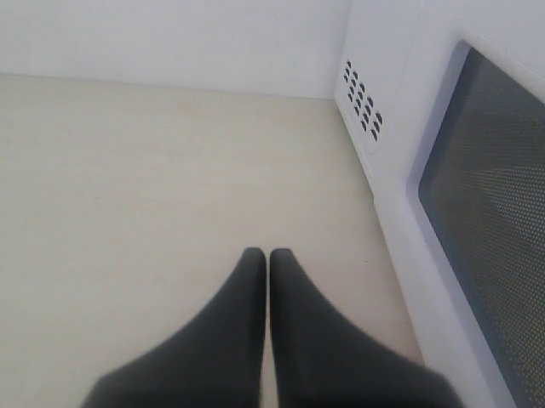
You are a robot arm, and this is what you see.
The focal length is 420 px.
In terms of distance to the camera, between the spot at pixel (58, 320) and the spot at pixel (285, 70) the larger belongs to the spot at pixel (285, 70).
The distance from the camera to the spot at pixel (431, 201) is 332 mm.
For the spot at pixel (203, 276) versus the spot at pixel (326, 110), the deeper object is the spot at pixel (326, 110).
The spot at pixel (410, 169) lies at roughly 354 mm from the camera.
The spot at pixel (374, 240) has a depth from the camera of 410 mm.
